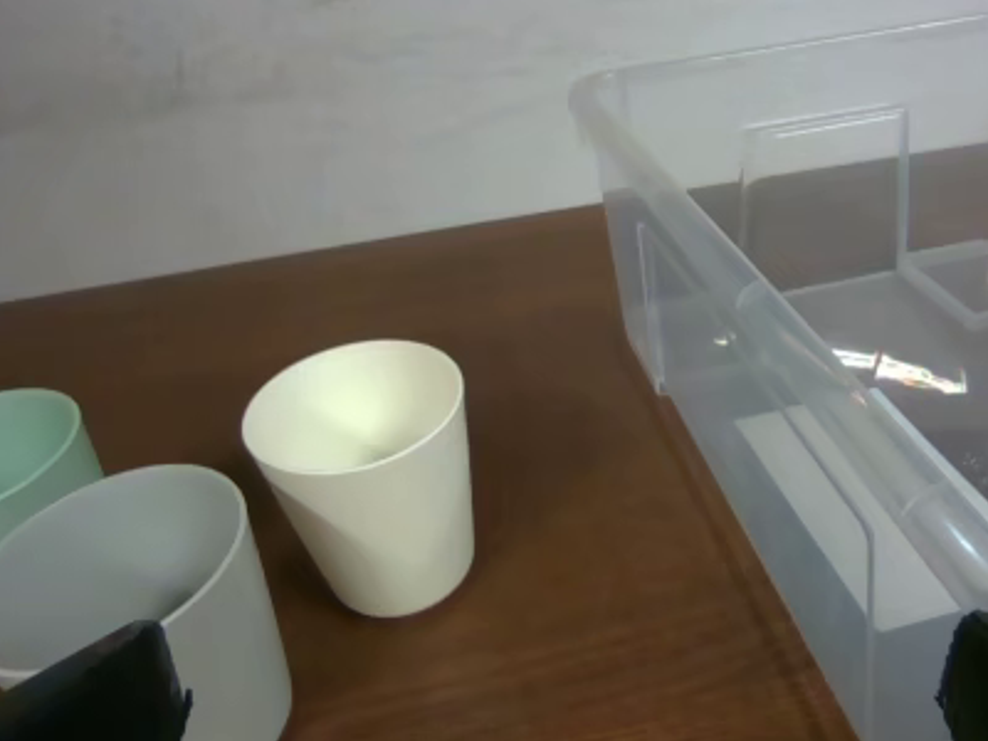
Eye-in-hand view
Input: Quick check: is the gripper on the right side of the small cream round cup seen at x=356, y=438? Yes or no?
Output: Yes
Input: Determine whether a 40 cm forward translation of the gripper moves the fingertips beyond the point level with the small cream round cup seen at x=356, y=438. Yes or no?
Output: Yes
